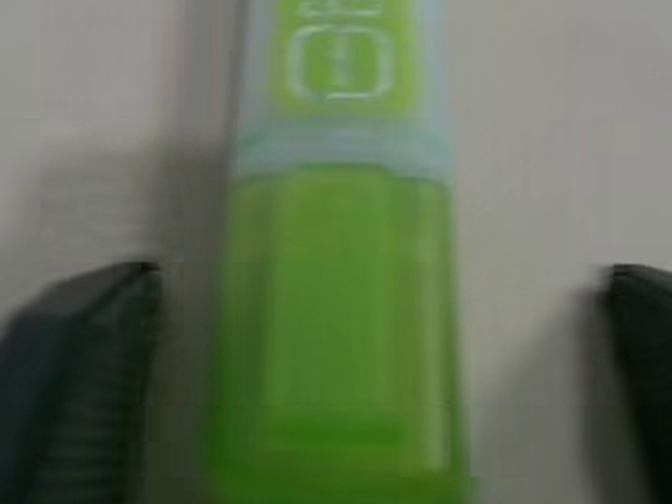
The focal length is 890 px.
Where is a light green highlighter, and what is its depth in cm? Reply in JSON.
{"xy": [334, 366], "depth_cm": 8.2}
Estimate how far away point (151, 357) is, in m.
0.10
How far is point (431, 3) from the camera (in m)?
0.11
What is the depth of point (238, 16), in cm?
12.6
